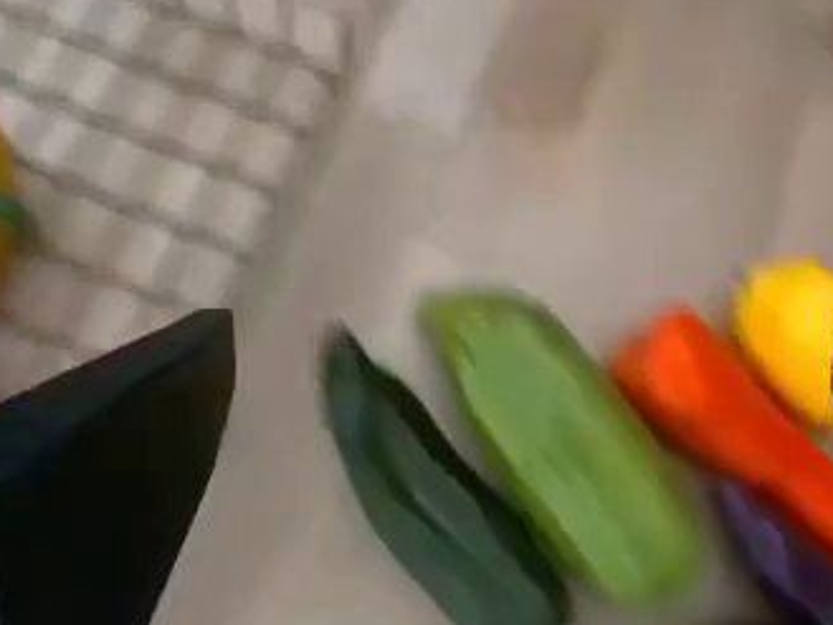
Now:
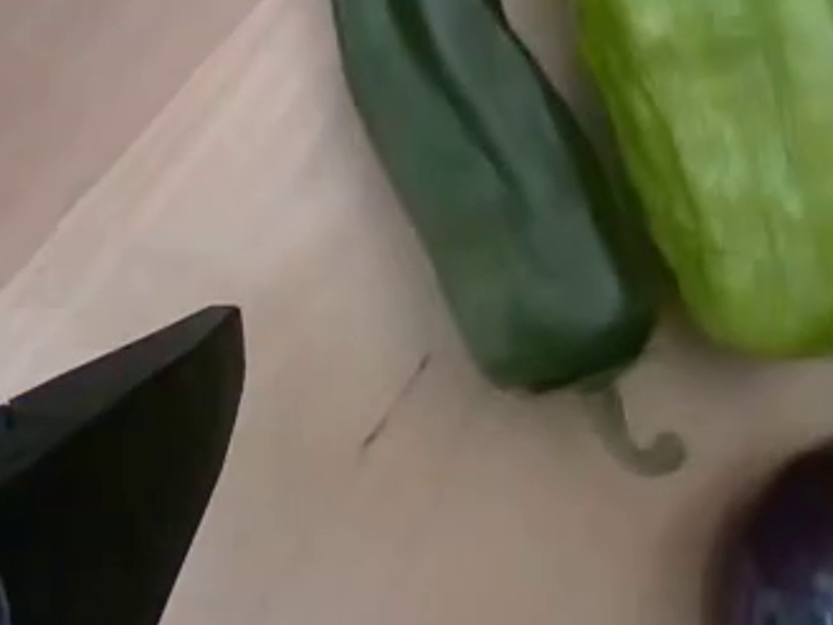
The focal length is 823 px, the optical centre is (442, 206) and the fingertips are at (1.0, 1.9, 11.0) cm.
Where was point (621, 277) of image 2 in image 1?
[543, 590]
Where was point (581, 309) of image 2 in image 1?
[527, 613]
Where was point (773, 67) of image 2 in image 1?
[580, 462]
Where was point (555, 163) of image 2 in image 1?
[494, 544]
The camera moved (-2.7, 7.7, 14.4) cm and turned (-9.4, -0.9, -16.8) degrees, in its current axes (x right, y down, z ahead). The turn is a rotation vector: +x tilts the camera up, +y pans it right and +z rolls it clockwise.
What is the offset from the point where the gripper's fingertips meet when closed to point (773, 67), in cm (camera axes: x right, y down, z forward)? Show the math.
In image 1: (580, 462)
Lens distortion: small
Without the rotation = (580, 462) rotated by (9.4, 0.9, 16.8) degrees = (530, 351)
Shift in y = 351 − 67 = 284 px
Pixels from centre = 351 − 206 = 145 px
Depth = (focal length × move down − pixels from centre × move ahead) / shift = (823 × 7.7 − 145 × 14.4) / 284 = (6337.1 − 2088) / 284 = 4249.1 / 284 = 15.0 cm
Right of the camera = (x − centre x) × depth / focal length = (773 − 442) × 15.0 / 823 = 6.0 cm
Down from the camera = (y − centre y) × depth / focal length = (67 − 206) × 15.0 / 823 = -2.5 cm
From the fingertips = (right, down, depth) − fingertips = (6.0, -2.5, 15.0) − (1.0, 1.9, 11.0) = (5.0, -4.4, 4.0) cm
Would closing now pinch that exact spot? no
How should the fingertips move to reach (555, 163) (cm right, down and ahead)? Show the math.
In image 1: (494, 544)
Lens distortion: small
Without the rotation = (494, 544) rotated by (9.4, 0.9, 16.8) degrees = (428, 399)
Shift in y = 399 − 163 = 236 px
Pixels from centre = 399 − 206 = 193 px
Depth = (focal length × move down − pixels from centre × move ahead) / shift = (823 × 7.7 − 193 × 14.4) / 236 = (6337.1 − 2779.2) / 236 = 3557.9 / 236 = 15.1 cm
Right of the camera = (x − centre x) × depth / focal length = (555 − 442) × 15.1 / 823 = 2.1 cm
Down from the camera = (y − centre y) × depth / focal length = (163 − 206) × 15.1 / 823 = -0.8 cm
From the fingertips = (right, down, depth) − fingertips = (2.1, -0.8, 15.1) − (1.0, 1.9, 11.0) = (1.1, -2.7, 4.1) cm
Would closing now pinch that exact spot? no
